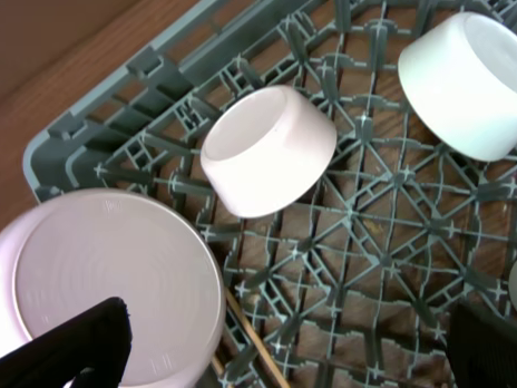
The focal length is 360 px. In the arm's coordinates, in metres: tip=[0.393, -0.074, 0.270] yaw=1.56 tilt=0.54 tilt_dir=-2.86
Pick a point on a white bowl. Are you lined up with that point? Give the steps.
White bowl: pixel (101, 244)
Where the gripper would land: (334, 244)
Error right in the picture ≈ -0.169 m
Error up in the picture ≈ 0.004 m
Picture right, in the arm's axes = (cos(yaw), sin(yaw)) = (cos(1.56), sin(1.56)) = (0.011, 1.000)
Picture up, in the arm's axes = (-sin(yaw), cos(yaw)) = (-1.000, 0.011)
Move = error right × picture right + error up × picture up = -0.169 × (0.011, 1.000) + 0.004 × (-1.000, 0.011) = (-0.006, -0.169) m
New position = tip + move = (0.393, -0.074) + (-0.006, -0.169) = (0.387, -0.243) m
Distance to move = √((-0.006)² + (-0.169)²) = 0.169 m
Lined up (within 0.02 m)? 0.169 ≥ 0.02, so no
